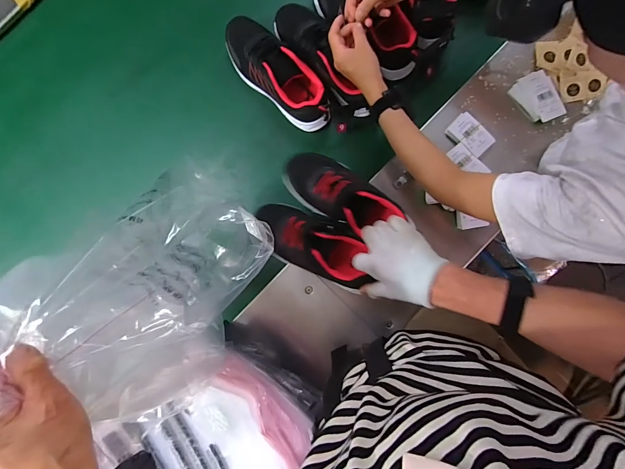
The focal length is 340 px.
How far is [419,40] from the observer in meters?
0.621

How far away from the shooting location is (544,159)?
540mm

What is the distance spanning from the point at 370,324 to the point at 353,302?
53 mm

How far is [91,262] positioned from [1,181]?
1.860 ft

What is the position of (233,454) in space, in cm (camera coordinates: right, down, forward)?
(-12.9, 36.4, 56.9)

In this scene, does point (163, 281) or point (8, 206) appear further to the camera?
point (8, 206)

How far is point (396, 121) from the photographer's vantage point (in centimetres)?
54.2

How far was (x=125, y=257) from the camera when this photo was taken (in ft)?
1.288

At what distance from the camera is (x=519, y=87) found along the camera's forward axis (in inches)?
24.22

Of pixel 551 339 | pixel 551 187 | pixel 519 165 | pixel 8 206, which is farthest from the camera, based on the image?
pixel 8 206

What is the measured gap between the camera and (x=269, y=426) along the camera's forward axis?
0.472m

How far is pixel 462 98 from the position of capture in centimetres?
63.2

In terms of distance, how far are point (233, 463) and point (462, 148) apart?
68.4 centimetres

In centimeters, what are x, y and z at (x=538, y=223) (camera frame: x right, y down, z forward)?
(28.1, -1.4, 40.7)

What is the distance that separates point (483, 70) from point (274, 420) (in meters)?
0.717

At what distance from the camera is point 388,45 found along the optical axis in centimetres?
60.1

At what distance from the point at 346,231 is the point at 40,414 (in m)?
0.374

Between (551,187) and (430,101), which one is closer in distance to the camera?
(551,187)

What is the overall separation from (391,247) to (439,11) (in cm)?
45.8

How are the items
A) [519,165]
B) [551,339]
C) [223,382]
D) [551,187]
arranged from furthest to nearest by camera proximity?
[519,165] > [223,382] > [551,187] > [551,339]

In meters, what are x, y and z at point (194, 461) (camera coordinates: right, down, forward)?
(-0.200, 0.386, 0.588)

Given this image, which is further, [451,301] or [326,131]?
[326,131]

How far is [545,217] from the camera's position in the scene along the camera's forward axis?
395 mm
